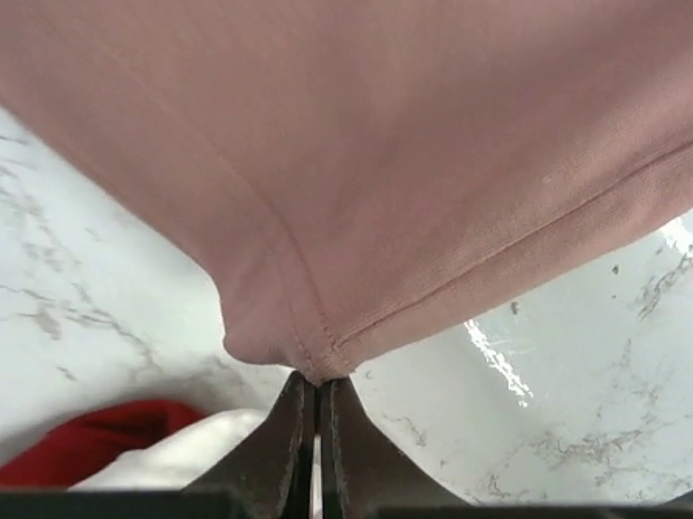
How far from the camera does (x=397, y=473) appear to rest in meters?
0.081

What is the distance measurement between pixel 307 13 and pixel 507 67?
0.053 metres

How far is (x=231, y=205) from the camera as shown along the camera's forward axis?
6.63 inches

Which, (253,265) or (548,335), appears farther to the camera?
(548,335)

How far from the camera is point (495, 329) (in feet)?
0.700

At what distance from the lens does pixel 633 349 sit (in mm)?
232

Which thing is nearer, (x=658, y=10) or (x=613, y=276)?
(x=658, y=10)

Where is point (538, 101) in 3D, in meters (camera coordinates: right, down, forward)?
(0.050, -0.041, 0.164)

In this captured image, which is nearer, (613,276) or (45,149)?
(45,149)

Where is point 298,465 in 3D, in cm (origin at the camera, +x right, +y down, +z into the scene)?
(-0.7, 2.9, 8.4)

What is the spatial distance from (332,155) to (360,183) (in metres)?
0.011

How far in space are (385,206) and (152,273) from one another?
0.070m

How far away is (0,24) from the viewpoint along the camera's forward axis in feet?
0.436

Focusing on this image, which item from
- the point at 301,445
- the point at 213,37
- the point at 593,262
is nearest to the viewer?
the point at 301,445

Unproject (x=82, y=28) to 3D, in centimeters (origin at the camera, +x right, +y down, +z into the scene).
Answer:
(-5.9, -5.2, 13.7)

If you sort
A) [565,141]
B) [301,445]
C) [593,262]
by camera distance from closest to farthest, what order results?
[301,445], [565,141], [593,262]

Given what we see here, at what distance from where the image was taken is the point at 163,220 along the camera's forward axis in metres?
0.167

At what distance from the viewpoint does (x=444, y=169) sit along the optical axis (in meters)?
0.170

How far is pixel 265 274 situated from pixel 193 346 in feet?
0.137

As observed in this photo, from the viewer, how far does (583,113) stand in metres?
0.164

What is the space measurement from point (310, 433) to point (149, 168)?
3.54 inches

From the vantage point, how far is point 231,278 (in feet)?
0.582

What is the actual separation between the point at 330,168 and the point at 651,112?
0.280ft
